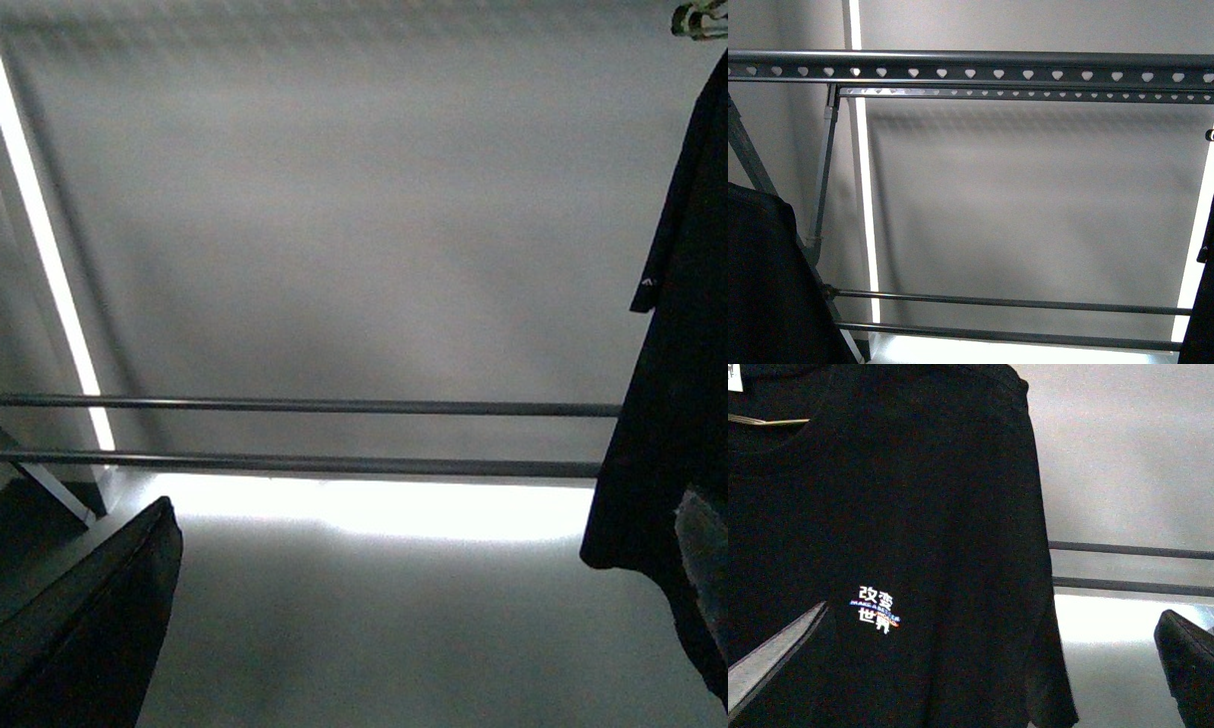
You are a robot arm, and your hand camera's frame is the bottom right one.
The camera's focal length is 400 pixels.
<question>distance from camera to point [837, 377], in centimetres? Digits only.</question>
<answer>23.1</answer>
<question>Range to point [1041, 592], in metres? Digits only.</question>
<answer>0.314</answer>
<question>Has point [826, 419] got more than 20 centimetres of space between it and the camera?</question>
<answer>Yes</answer>
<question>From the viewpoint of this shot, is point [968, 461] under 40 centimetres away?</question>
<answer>Yes</answer>
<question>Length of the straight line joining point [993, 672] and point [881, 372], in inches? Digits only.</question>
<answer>10.0</answer>
